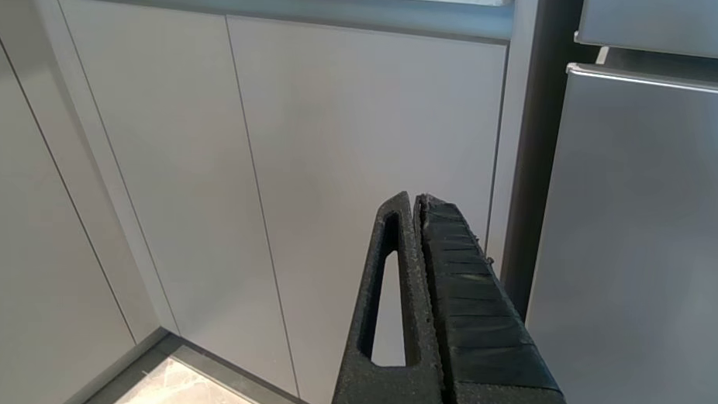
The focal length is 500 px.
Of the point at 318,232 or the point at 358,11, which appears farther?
the point at 318,232

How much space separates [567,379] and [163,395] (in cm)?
88.2

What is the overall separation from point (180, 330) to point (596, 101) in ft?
3.060

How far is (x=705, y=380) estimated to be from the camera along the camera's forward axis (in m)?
0.367

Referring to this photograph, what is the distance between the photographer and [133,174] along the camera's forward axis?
2.670 ft

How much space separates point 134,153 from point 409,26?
0.516m

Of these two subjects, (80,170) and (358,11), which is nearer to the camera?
(358,11)

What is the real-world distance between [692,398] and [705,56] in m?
0.268

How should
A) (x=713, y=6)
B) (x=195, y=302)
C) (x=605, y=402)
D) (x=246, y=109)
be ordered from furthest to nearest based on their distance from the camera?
(x=195, y=302) → (x=246, y=109) → (x=605, y=402) → (x=713, y=6)

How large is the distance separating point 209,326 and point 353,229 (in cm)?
48.2

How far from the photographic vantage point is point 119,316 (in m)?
0.966

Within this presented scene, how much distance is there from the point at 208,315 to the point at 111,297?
7.61 inches

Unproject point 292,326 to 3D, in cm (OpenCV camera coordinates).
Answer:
(-10.7, 20.1, 79.3)

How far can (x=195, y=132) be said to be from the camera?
0.684 meters

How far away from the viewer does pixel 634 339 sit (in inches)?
15.15

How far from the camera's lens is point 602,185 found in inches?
13.54

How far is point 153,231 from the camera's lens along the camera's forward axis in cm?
87.3

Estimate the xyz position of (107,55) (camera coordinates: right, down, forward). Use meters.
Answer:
(-0.345, -0.200, 0.700)

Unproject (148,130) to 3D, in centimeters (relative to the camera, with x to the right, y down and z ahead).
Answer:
(-30.5, -10.2, 73.4)

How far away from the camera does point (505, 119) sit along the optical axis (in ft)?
1.482

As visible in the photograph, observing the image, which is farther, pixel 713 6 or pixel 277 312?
pixel 277 312

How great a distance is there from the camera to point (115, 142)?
79.4 cm

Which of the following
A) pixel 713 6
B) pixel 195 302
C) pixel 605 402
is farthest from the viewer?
pixel 195 302
